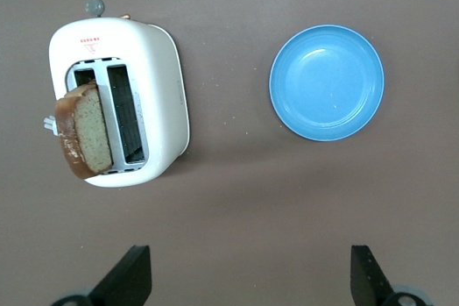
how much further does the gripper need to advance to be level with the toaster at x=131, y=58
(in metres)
0.275 m
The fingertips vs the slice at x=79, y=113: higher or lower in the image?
lower
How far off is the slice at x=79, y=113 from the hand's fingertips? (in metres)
0.312 m
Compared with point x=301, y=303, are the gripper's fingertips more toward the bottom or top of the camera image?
top
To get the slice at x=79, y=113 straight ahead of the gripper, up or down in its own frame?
up
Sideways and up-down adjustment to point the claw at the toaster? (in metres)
0.170 m left and 0.122 m up
